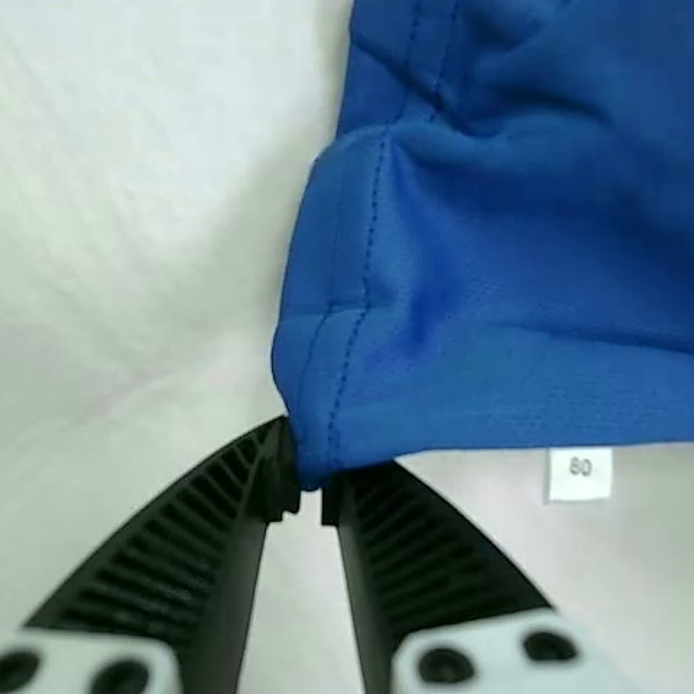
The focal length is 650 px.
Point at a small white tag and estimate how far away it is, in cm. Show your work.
Position in the image: (580, 473)
Edge pixels: (548, 474), (612, 474)
Size in pixels = 612 - 548 = 64 px
Physical size ≈ 1.7 cm
Distance = focal length · physical size / size in pixels = 650 · 1.7 / 64 = 17.3 cm
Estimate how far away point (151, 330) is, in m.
0.169
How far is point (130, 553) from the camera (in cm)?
9.2
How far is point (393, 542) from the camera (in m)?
0.097
